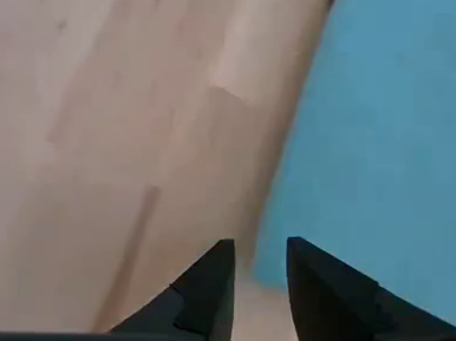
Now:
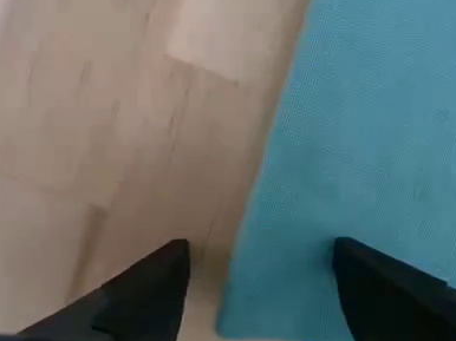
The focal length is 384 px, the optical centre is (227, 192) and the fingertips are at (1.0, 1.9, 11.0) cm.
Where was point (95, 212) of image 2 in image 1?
[151, 190]
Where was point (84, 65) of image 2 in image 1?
[153, 85]
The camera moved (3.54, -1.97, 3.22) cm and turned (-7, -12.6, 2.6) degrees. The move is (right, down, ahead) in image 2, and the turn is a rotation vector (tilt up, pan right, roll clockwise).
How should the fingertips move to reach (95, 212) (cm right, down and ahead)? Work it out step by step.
Match in image 1: (151, 190)
Lens distortion: small
Without the rotation = (151, 190) rotated by (7, 12.6, -2.6) degrees = (235, 145)
Shift in x = 235 - 95 = 140 px
Pixels from centre = 235 - 227 = 8 px
Depth = (focal length × move right - pixels from centre × move ahead) / shift = (384 × 3.54 - 8 × 3.22) / 140 = (1359.36 - 25.76) / 140 = 1333.6 / 140 = 9.5 cm
Right of the camera = (x - centre x) × depth / focal length = (95 - 227) × 9.5 / 384 = -3.3 cm
Down from the camera = (y - centre y) × depth / focal length = (212 - 192) × 9.5 / 384 = 0.5 cm
From the fingertips = (right, down, depth) - fingertips = (-3.3, 0.5, 9.5) - (1.0, 1.9, 11.0) = (-4.3, -1.4, -1.5) cm
Is that point where the fingertips would close? no
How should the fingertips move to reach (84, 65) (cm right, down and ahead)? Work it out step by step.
Match in image 1: (153, 85)
Lens distortion: small
Without the rotation = (153, 85) rotated by (7, 12.6, -2.6) degrees = (231, 37)
Shift in x = 231 - 84 = 147 px
Pixels from centre = 231 - 227 = 4 px
Depth = (focal length × move right - pixels from centre × move ahead) / shift = (384 × 3.54 - 4 × 3.22) / 147 = (1359.36 - 12.88) / 147 = 1346.48 / 147 = 9.2 cm
Right of the camera = (x - centre x) × depth / focal length = (84 - 227) × 9.2 / 384 = -3.4 cm
Down from the camera = (y - centre y) × depth / focal length = (65 - 192) × 9.2 / 384 = -3.0 cm
From the fingertips = (right, down, depth) - fingertips = (-3.4, -3.0, 9.2) - (1.0, 1.9, 11.0) = (-4.4, -4.9, -1.8) cm
Is that point where the fingertips would close? no
